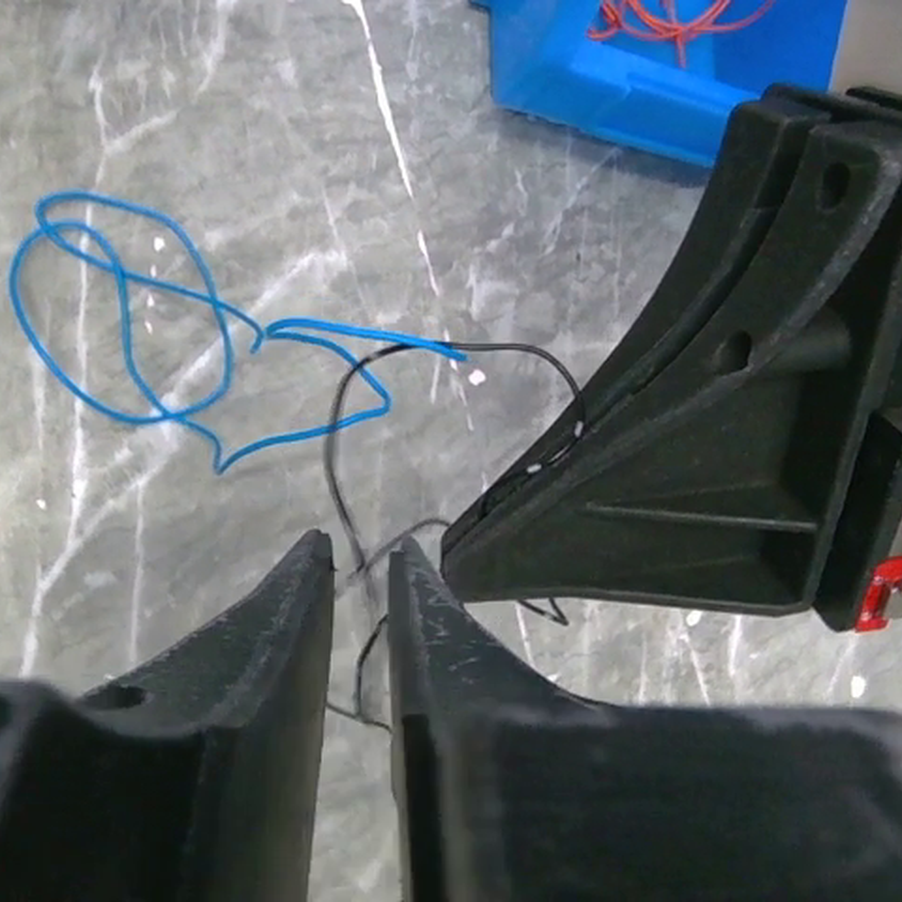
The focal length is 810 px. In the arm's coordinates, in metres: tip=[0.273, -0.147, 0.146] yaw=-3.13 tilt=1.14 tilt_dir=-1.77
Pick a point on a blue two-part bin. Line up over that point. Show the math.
Blue two-part bin: pixel (609, 85)
Where the gripper would land: (212, 583)
Gap right in the image ≈ 0.122 m
Gap up in the image ≈ 0.182 m
Image right, in the arm's axes = (cos(yaw), sin(yaw)) = (cos(-3.13), sin(-3.13)) = (-1.000, -0.012)
Image up, in the arm's axes = (-sin(yaw), cos(yaw)) = (0.012, -1.000)
Move = gap right × image right + gap up × image up = 0.122 × (-1.000, -0.012) + 0.182 × (0.012, -1.000) = (-0.120, -0.183) m
New position = tip + move = (0.273, -0.147) + (-0.120, -0.183) = (0.153, -0.330) m
Distance to move = √((-0.120)² + (-0.183)²) = 0.219 m
Lined up already (within 0.02 m)? 0.219 ≥ 0.02, so no
